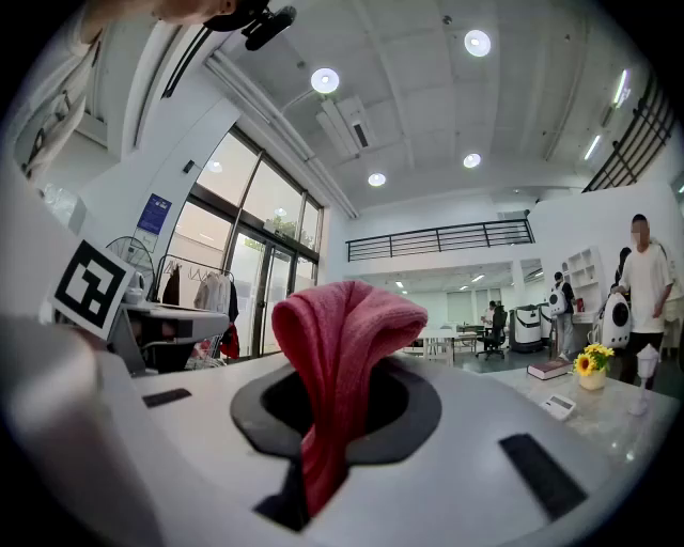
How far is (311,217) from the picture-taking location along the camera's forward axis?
4819 mm

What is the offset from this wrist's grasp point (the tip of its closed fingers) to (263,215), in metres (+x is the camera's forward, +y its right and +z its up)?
(3.068, -1.633, 1.124)

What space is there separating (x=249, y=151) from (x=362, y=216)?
411.0 centimetres

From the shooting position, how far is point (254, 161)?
300.5 centimetres

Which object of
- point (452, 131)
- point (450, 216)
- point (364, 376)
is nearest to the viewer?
point (364, 376)

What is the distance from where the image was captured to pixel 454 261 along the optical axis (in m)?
3.95

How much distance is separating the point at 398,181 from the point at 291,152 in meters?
3.67

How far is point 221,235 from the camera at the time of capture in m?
2.44

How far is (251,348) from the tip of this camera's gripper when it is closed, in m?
3.41

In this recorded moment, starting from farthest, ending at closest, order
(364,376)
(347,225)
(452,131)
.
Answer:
1. (347,225)
2. (452,131)
3. (364,376)

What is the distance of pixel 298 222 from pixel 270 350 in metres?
3.19

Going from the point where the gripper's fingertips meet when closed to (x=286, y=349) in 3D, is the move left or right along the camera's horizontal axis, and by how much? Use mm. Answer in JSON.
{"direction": "left", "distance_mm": 20}

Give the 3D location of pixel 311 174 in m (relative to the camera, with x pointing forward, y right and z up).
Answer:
(4.035, -0.788, 2.478)

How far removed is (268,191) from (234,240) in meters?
1.48

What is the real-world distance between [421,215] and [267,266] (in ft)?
15.40

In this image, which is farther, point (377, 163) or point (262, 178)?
point (377, 163)

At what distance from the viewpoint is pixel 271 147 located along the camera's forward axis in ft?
10.04

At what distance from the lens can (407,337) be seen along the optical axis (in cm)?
8.6

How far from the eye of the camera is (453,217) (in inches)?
167.71

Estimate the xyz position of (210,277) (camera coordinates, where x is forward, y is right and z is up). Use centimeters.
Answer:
(184.0, -176.6, -15.9)

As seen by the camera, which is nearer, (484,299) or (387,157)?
(387,157)

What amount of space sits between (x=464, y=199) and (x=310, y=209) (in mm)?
4941

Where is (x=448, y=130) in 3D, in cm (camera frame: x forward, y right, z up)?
(311.9, 292.3, 365.6)

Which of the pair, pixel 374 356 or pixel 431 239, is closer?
pixel 374 356

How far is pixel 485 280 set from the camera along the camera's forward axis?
460.9 cm

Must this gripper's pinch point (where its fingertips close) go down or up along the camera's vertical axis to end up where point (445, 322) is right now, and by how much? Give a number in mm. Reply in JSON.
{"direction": "down", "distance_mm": 2217}

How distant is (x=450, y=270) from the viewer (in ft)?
13.77
